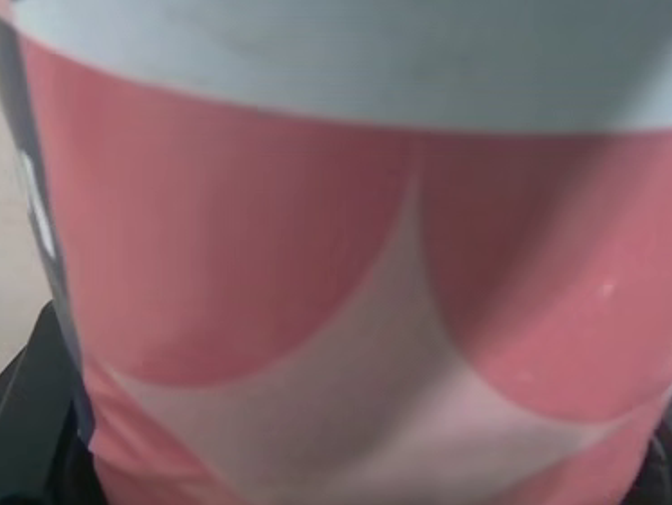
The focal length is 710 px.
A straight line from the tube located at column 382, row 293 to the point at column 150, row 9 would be 2.4 cm long.
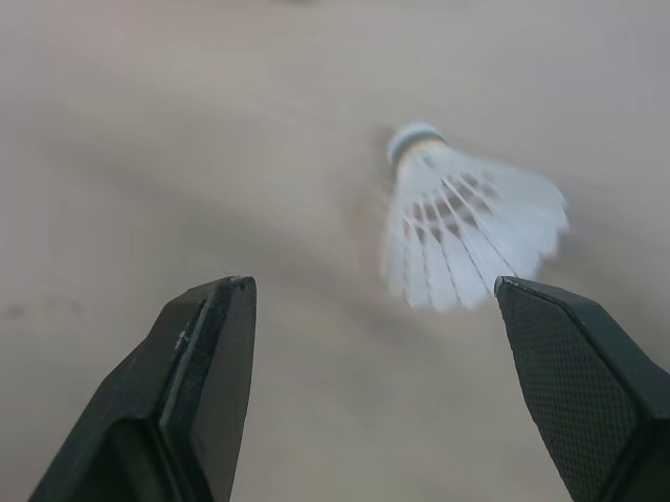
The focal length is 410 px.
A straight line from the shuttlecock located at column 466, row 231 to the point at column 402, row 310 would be 4.3 cm long.
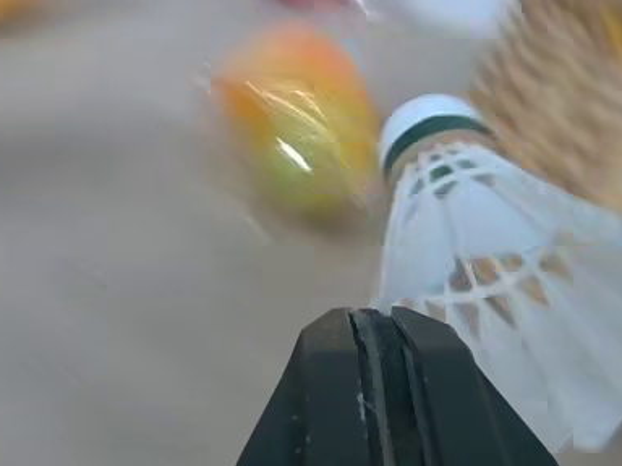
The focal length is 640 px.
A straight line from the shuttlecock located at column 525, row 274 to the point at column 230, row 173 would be 16.9 cm long.
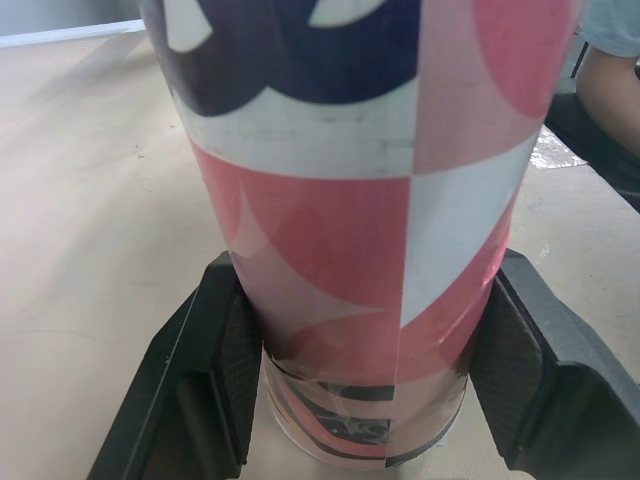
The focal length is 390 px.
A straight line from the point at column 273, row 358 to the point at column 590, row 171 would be 17.9 cm long.
